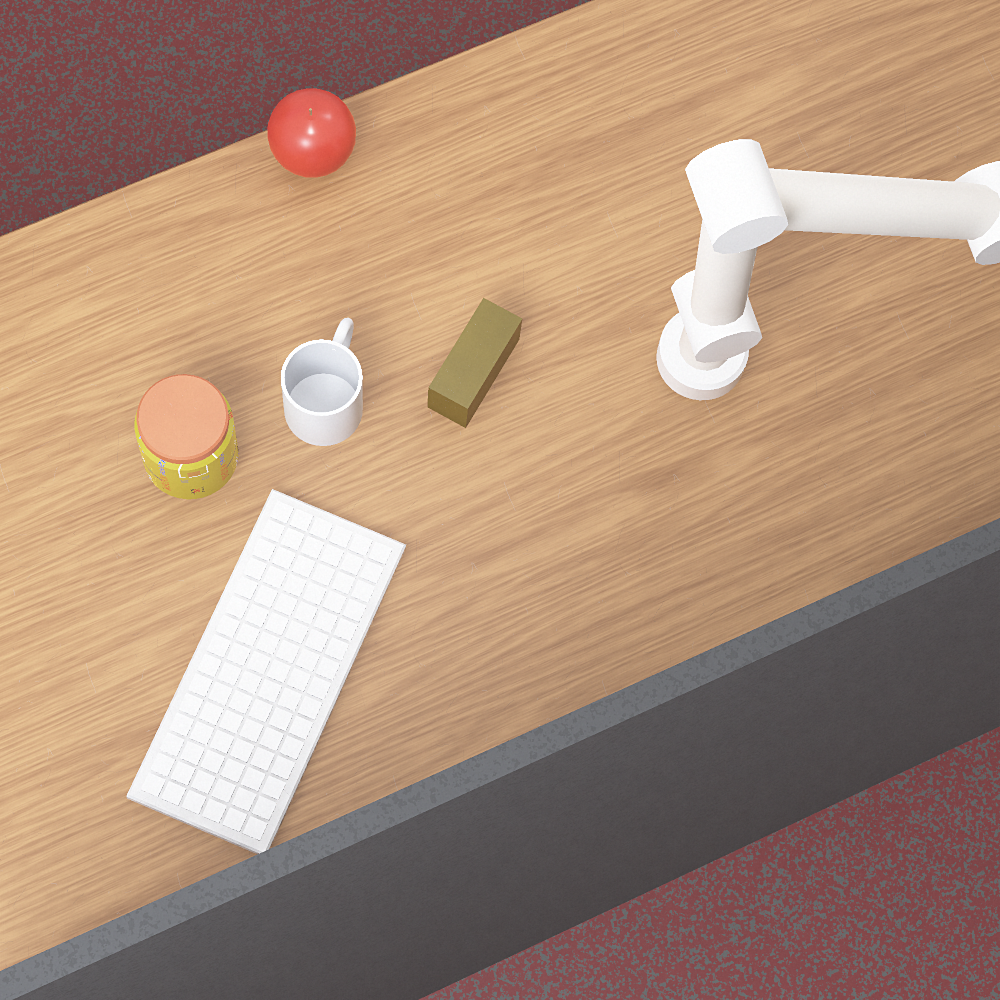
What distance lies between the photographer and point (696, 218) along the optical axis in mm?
2308

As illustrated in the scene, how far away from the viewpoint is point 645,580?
86.51 inches

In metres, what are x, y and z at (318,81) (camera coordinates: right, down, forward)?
(-0.222, -0.512, 3.022)

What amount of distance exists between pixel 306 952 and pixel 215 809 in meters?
0.187

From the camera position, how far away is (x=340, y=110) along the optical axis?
2.252m

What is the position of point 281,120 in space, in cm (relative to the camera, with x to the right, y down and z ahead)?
(-19.9, -34.5, 224.5)

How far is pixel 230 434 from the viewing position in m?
2.129

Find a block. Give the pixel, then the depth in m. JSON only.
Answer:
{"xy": [474, 362], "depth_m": 2.199}

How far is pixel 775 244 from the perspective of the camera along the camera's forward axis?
2.304m

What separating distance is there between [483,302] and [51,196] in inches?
36.46

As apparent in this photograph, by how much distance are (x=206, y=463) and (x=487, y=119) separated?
0.457 meters

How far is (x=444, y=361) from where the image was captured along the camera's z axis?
2.197 metres

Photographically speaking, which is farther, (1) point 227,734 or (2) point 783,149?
(2) point 783,149

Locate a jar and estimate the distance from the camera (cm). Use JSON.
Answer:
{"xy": [186, 436], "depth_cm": 210.7}

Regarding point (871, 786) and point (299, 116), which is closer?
point (299, 116)

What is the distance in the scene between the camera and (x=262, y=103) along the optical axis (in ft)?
9.874

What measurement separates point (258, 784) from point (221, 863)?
0.074m

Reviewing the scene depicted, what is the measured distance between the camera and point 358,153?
2312 mm

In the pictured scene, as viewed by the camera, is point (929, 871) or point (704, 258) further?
point (929, 871)
